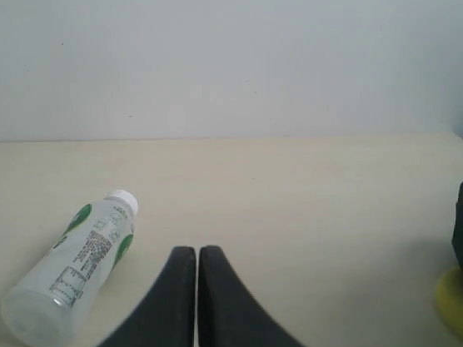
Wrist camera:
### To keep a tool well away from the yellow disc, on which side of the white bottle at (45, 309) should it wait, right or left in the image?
left

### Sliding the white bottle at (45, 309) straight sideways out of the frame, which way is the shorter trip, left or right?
left

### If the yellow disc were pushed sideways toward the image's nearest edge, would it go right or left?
right

